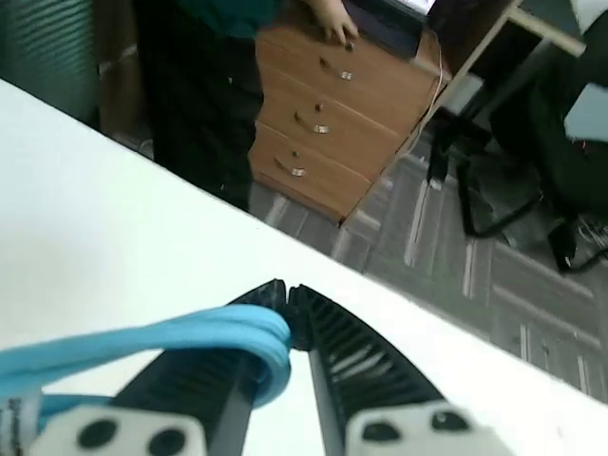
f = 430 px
Not the pixel distance, the real one: how far is the surface at (461, 193) from the surface at (462, 155)?
(1) 0.20 metres
(2) 0.42 metres
(3) 0.10 metres
Answer: (1) 0.20 metres
In the actual world, the surface at (348, 172) is how far from the surface at (290, 31)?
(1) 0.19 metres
(2) 0.83 metres
(3) 0.09 metres
(4) 0.39 metres
Answer: (4) 0.39 metres
How far from the camera would you say the surface at (461, 193) is?
(1) 0.80 metres
(2) 1.71 metres
Answer: (2) 1.71 metres
Who's farther from the camera here, the surface at (423, 161) or the surface at (348, 172)?
(1) the surface at (423, 161)
(2) the surface at (348, 172)
Answer: (1) the surface at (423, 161)
i need the depth for the surface at (378, 104)
(1) 0.95 metres
(2) 2.03 metres
Answer: (1) 0.95 metres
distance from the surface at (378, 104) to the surface at (480, 178)?
(1) 0.27 metres
(2) 0.95 metres
(3) 0.50 metres
(4) 1.81 metres
Answer: (2) 0.95 metres
From the viewpoint of this shot, is the surface at (480, 178) under 0.73 metres away?
(1) No
(2) Yes
Answer: (1) No
